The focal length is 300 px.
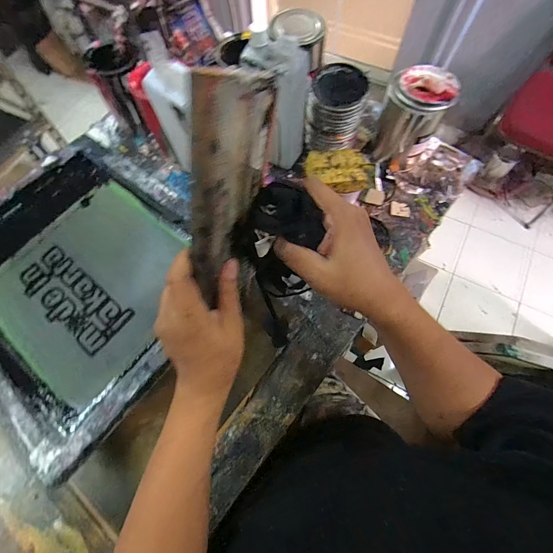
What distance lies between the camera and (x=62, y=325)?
1.578 ft

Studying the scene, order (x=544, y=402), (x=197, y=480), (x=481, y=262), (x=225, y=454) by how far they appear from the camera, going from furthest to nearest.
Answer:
(x=481, y=262)
(x=544, y=402)
(x=225, y=454)
(x=197, y=480)

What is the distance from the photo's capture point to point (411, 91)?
0.485 m

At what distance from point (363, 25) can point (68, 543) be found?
2.362 m

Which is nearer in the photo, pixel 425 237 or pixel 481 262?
pixel 425 237

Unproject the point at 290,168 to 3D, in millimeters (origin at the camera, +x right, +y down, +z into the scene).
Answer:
(30, -220, 611)

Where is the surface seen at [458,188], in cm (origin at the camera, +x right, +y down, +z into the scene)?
(37.1, -18.0, 60.9)

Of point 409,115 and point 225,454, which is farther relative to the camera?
point 409,115

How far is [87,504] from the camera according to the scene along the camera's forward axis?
409 mm

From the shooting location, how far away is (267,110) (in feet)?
0.762

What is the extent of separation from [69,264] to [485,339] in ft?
3.489

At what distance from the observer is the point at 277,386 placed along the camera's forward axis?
473 millimetres

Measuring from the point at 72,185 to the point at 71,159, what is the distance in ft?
0.179

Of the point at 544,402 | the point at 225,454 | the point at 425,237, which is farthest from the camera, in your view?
the point at 544,402

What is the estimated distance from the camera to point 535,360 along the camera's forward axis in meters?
0.780

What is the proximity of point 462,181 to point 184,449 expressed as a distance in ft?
2.232

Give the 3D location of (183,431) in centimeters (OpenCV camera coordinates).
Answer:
(-9.0, 15.1, 28.5)

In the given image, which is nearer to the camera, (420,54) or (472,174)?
(472,174)

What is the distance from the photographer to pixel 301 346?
494 mm

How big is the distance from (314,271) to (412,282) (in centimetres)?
47.7

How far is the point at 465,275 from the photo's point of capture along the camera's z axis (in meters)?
1.497

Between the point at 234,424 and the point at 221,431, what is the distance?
0.021 metres

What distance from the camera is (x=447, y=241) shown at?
154.0 cm
